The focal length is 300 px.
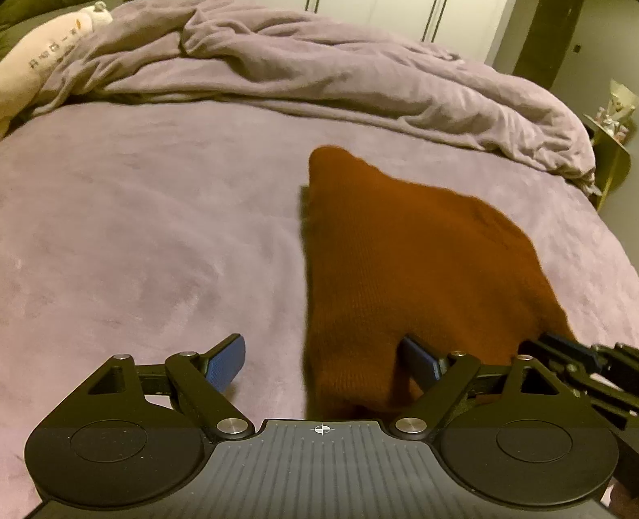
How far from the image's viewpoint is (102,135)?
0.366m

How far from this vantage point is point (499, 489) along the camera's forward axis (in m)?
0.035

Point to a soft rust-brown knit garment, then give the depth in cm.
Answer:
(410, 273), 18.9 cm

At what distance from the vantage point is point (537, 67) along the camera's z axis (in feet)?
7.135

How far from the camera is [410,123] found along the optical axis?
1.678 ft

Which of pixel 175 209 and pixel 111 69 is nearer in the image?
pixel 175 209

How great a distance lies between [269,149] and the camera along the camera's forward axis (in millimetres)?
383

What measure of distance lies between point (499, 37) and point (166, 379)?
2.489 metres

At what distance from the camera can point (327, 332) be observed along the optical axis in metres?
0.174

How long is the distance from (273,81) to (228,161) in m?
0.245

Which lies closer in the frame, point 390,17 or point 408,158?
point 408,158

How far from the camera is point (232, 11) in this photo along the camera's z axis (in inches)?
23.55

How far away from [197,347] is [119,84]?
1.963 ft

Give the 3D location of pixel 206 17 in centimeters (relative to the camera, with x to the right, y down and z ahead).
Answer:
(-26.7, -57.3, 50.4)

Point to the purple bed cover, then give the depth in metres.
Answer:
(138, 240), 0.239 metres

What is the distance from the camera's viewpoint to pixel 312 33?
0.657 metres

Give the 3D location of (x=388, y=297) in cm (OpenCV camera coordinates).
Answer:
(4.0, 2.2, 17.2)

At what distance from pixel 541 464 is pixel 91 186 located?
1.387ft

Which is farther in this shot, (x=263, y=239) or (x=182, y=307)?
(x=263, y=239)
